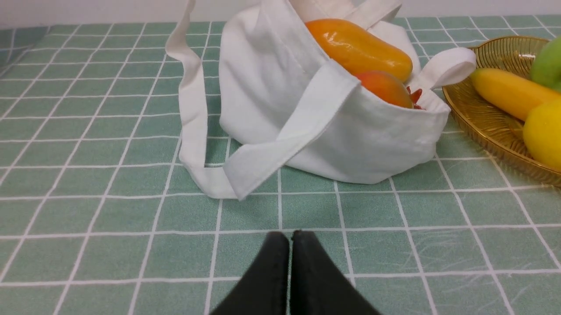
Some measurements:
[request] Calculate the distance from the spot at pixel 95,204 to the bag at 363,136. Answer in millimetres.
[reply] 211 millimeters
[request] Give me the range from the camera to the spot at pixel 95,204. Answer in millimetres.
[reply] 309 millimeters
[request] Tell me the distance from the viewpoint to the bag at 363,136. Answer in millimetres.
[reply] 278 millimeters
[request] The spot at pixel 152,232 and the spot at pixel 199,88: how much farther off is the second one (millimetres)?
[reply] 68 millimeters
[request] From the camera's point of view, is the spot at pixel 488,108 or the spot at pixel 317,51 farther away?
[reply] The spot at pixel 488,108
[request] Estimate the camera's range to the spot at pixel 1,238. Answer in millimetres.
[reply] 284 millimeters
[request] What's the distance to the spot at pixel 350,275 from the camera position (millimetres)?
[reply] 264 millimeters
